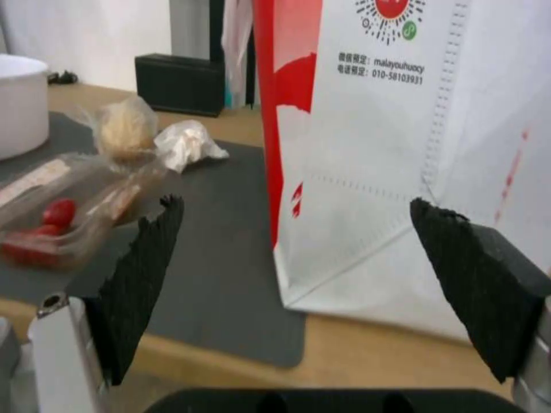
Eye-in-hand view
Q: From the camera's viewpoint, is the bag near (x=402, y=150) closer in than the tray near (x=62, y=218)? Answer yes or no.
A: yes
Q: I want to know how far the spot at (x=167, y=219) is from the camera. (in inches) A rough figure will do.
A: About 4 in.
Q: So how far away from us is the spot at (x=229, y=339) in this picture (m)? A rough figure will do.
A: 0.23 m.
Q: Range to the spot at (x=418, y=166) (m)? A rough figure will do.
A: It's roughly 0.20 m from the lens.
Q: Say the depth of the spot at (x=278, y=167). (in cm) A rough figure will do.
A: That's 25 cm.
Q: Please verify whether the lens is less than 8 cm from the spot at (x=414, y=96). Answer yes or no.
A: no
